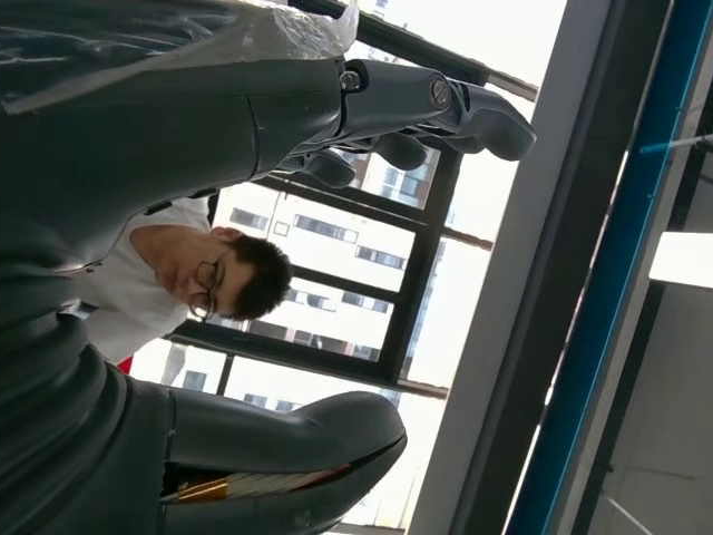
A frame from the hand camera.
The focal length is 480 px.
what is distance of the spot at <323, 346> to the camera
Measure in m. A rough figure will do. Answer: 2.35
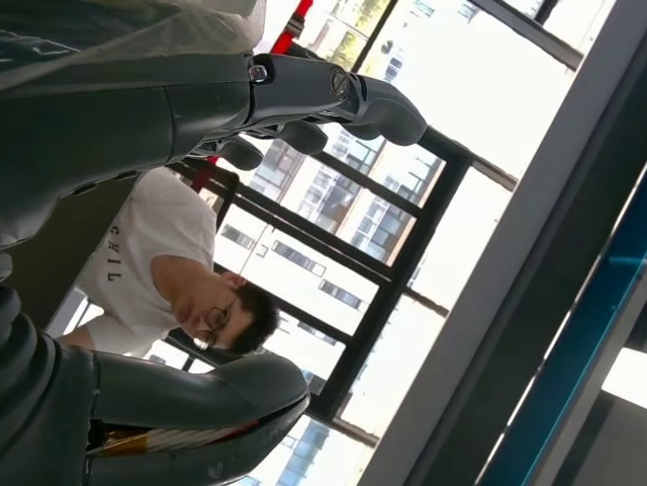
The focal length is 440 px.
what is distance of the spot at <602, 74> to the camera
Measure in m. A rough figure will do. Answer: 2.34
